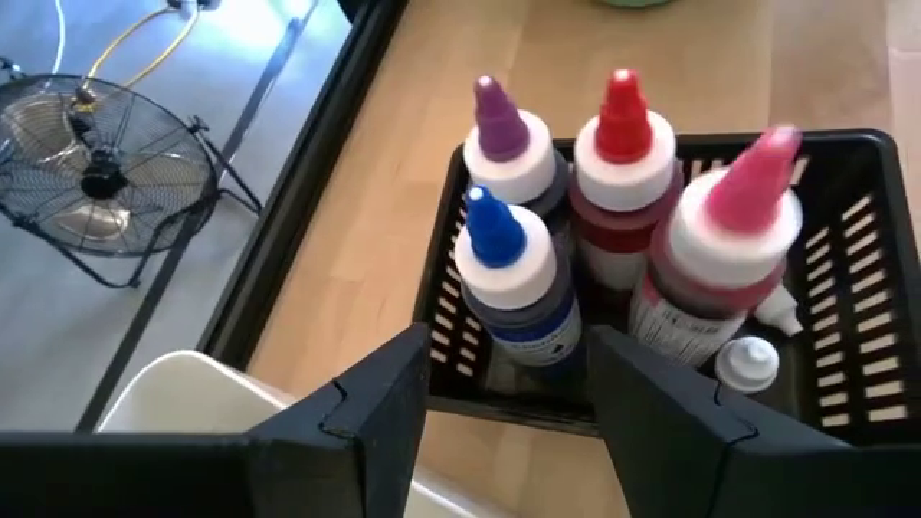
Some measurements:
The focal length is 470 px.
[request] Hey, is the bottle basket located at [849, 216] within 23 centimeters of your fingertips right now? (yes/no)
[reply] yes
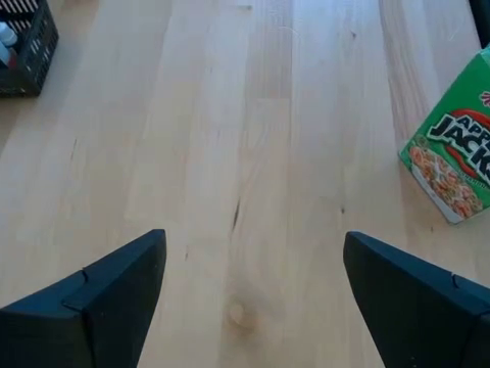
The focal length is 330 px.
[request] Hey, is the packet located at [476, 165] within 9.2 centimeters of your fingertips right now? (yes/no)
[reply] no
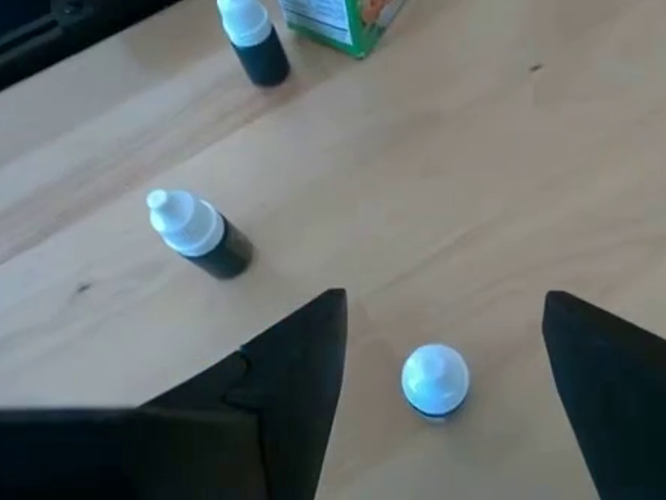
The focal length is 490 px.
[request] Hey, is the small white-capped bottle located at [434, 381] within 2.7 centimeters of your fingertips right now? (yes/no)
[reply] no
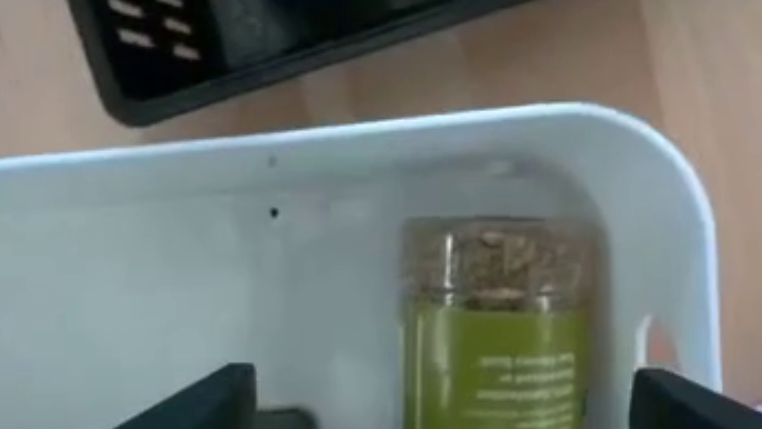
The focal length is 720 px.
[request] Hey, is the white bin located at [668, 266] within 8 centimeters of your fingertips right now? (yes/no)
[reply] yes
